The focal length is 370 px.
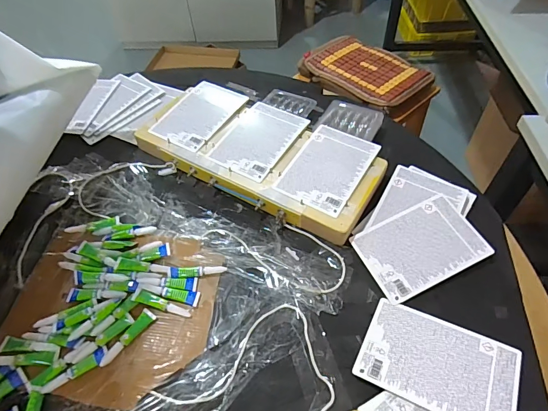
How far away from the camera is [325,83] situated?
42.97 inches

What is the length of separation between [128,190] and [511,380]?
609 mm

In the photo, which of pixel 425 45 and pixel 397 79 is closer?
pixel 397 79

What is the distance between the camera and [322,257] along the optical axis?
548 mm

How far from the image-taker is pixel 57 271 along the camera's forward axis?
0.547 m

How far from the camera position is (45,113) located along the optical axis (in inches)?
20.69

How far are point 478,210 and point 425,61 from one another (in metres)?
1.974

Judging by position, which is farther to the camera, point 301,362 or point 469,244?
point 469,244

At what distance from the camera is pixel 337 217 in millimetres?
548

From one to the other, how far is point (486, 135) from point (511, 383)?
1407 mm

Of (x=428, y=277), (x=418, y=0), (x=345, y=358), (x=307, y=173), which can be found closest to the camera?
(x=345, y=358)

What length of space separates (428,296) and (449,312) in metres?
0.031

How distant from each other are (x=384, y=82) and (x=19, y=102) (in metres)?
0.873

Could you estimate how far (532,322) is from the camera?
19.15 inches

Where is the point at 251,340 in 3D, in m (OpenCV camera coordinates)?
(-0.029, 0.174, 0.480)

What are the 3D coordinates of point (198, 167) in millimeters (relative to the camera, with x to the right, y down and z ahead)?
(-127, -64, 629)

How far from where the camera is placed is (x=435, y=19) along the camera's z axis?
81.42 inches

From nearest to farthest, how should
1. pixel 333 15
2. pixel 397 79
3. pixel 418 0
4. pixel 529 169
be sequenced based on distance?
pixel 529 169 → pixel 397 79 → pixel 418 0 → pixel 333 15

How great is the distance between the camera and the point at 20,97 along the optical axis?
1.721ft

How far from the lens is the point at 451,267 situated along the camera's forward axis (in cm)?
51.8

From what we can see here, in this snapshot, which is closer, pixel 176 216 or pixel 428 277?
pixel 428 277

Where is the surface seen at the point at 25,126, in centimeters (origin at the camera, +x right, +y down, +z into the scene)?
(-32.6, -10.3, 48.7)

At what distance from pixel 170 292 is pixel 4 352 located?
21.0 cm
